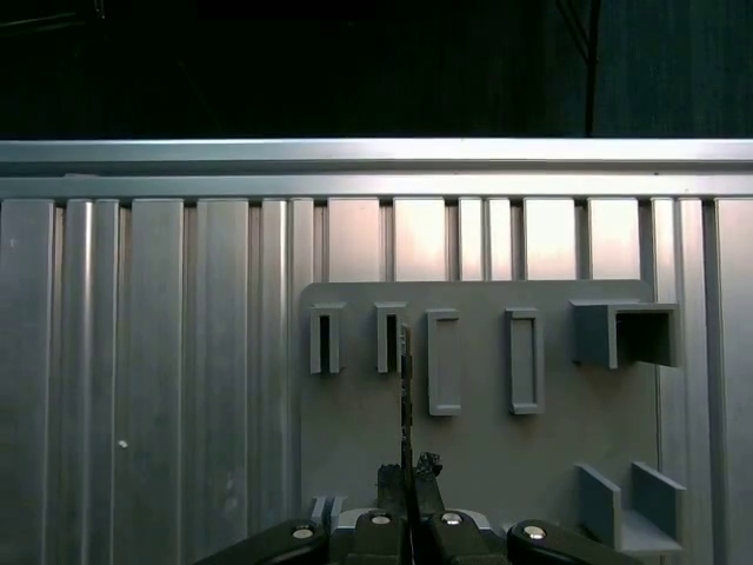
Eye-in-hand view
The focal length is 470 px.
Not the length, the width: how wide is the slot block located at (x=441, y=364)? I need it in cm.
1.8 cm.

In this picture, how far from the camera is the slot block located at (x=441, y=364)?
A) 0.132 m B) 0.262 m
B

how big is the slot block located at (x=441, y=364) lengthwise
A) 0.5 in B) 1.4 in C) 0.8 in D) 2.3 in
D

